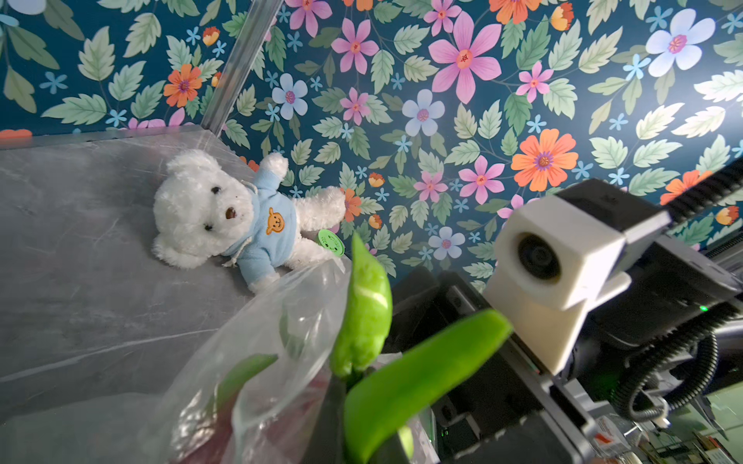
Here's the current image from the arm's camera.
<question>Where is the white teddy bear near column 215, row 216 left-right relative to the gripper fingers, and how far in cm?</question>
<answer>left 18</answer>
<question>How far does the camera sit from the white teddy bear in cm?</question>
<answer>33</answer>
